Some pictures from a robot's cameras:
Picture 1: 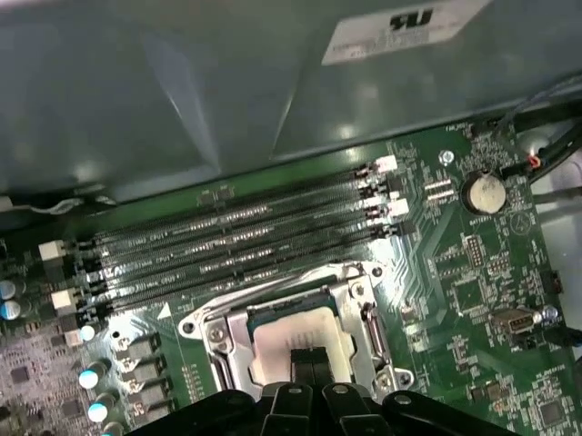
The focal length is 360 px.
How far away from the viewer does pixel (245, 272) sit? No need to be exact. 17 centimeters.
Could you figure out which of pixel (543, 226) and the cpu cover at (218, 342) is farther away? Pixel (543, 226).
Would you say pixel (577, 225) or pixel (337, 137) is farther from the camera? Pixel (577, 225).
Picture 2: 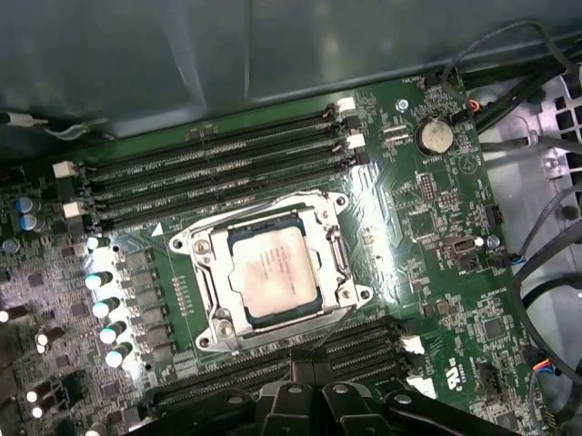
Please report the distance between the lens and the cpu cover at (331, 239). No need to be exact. 20 centimeters.
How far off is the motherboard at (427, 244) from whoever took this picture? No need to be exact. 22 centimeters.
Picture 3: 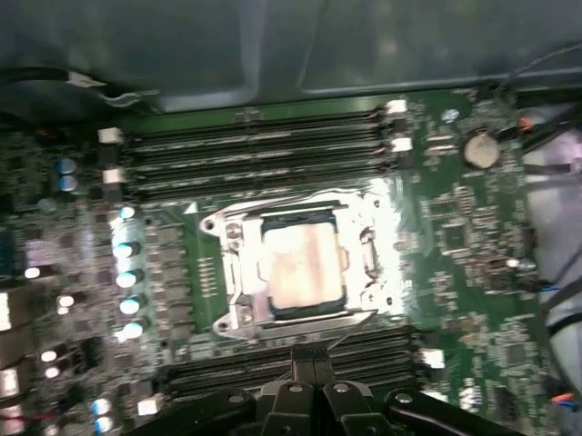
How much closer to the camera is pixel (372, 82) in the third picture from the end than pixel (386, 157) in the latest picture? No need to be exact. 10 centimeters.
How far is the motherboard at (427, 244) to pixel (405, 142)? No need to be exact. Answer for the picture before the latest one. 6 centimeters.
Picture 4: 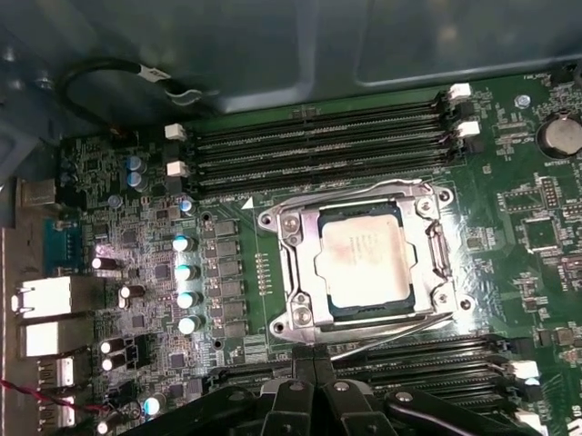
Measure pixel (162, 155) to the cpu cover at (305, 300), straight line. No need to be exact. 11 centimeters.
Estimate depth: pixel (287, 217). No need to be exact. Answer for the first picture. 17 centimeters.
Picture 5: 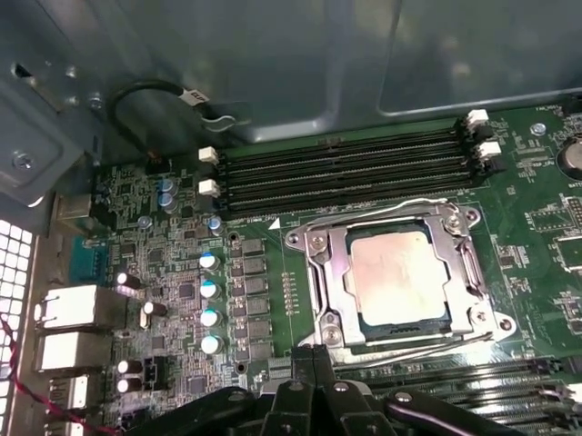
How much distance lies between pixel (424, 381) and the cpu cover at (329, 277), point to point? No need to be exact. 6 centimeters.
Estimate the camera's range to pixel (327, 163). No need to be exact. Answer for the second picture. 21 centimeters.
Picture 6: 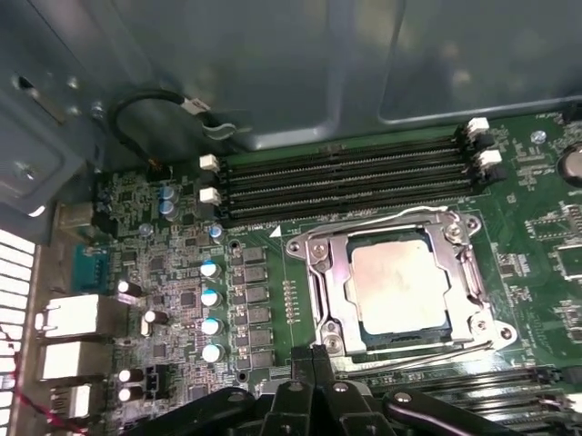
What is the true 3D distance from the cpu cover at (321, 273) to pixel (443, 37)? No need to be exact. 12 centimeters.
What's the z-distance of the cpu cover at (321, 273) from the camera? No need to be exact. 18 centimeters.
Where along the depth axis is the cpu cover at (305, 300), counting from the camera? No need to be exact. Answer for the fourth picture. 18 centimeters.
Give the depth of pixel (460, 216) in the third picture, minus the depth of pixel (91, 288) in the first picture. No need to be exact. 6 centimeters.
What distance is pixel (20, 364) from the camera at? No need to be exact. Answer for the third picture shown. 18 centimeters.
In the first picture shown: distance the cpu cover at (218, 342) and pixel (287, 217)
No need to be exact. 7 centimeters.
